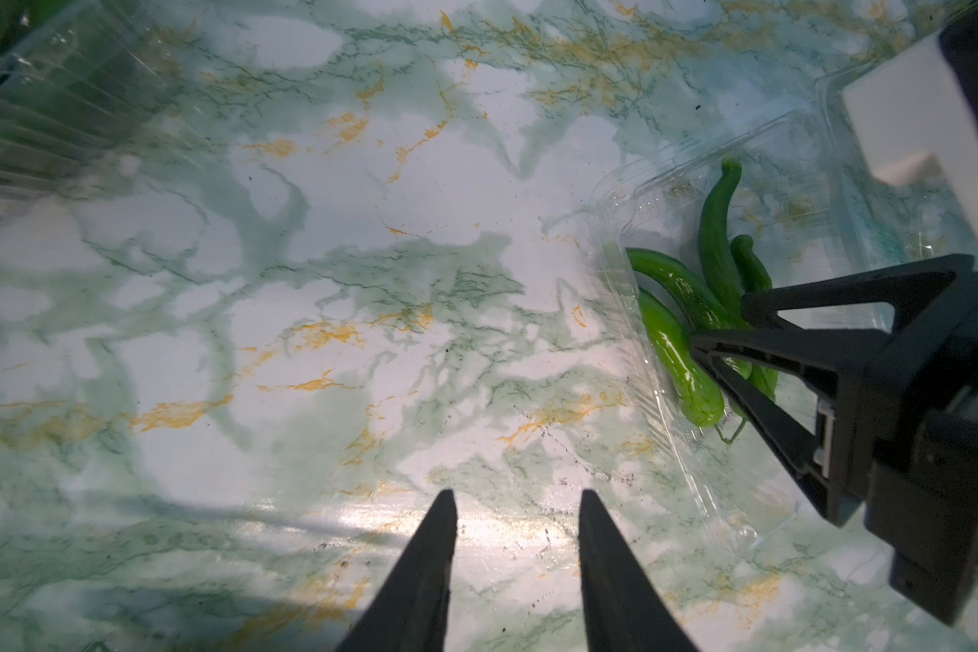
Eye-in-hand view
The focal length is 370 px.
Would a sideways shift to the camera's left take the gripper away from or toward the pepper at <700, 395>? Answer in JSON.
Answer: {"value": "away from"}
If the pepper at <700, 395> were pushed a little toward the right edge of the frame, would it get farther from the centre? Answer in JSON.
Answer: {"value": "yes"}
